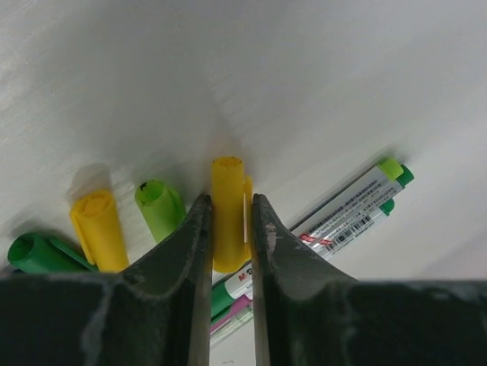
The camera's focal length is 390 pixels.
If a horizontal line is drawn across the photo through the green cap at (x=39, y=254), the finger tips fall above it.
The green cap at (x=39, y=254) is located 2.7 inches from the end effector's fingertips.
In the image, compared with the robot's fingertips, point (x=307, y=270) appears lower.
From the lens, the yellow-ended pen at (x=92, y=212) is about 4.8 inches away.
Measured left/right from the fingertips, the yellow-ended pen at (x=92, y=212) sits 1.7 inches left.
